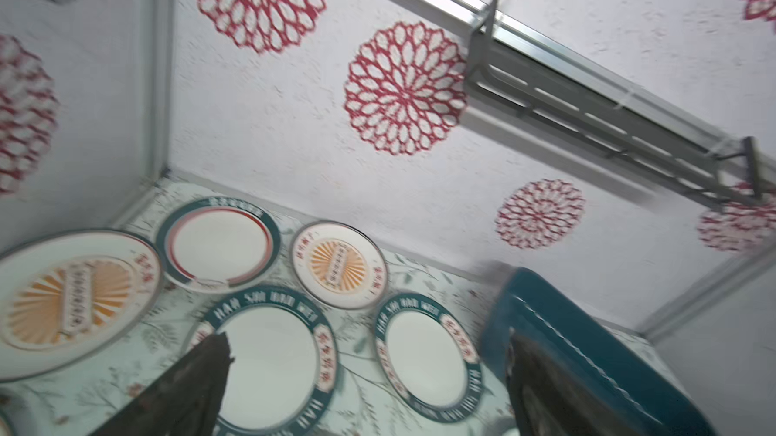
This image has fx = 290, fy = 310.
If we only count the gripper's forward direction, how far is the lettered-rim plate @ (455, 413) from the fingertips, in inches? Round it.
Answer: about 6 in
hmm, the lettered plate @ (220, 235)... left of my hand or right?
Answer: left
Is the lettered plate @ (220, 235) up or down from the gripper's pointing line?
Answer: down
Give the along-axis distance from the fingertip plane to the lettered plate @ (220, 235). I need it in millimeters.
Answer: about 322 mm
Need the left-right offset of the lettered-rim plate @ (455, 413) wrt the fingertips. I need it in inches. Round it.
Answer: right 5 in
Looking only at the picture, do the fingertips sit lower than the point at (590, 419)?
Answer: no
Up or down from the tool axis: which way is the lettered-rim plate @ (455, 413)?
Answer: down
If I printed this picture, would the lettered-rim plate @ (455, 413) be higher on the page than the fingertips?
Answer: no
